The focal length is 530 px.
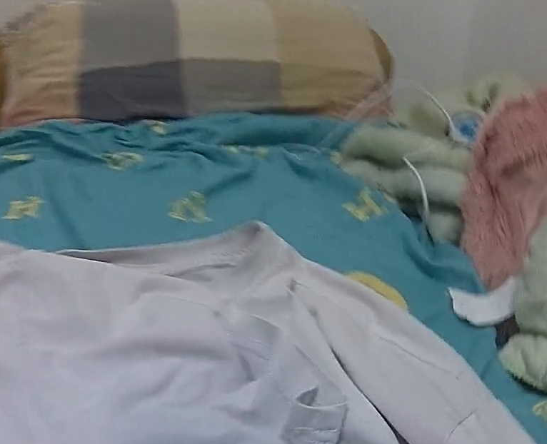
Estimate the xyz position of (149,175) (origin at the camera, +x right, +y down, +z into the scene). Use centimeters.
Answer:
(-14.6, -5.9, 62.3)

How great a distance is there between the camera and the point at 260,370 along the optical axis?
0.865ft

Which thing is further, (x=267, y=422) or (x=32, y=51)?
(x=32, y=51)

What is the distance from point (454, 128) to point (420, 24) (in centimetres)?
73.2

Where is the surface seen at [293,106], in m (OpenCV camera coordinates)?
(0.033, -0.202, 0.909)

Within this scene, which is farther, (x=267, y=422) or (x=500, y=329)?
(x=500, y=329)

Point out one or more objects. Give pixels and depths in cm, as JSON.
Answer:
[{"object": "checked pillow", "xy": [186, 61], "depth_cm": 87.6}, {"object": "pale lavender-white T-shirt", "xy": [108, 360], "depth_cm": 27.7}]

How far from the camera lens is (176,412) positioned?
24.4cm

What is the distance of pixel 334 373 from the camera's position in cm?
28.3

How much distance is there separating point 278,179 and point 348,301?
28.9 cm

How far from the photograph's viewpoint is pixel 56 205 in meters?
0.54

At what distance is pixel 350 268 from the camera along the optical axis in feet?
1.52

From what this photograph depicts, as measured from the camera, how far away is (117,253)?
1.340 feet

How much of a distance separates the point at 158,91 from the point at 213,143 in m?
0.18

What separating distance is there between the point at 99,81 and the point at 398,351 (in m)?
0.69

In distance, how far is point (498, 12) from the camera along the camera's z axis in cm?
118.4

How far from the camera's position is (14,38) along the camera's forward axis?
0.89m

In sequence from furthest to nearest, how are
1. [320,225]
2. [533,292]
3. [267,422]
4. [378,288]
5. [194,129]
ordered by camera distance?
[194,129], [320,225], [378,288], [533,292], [267,422]
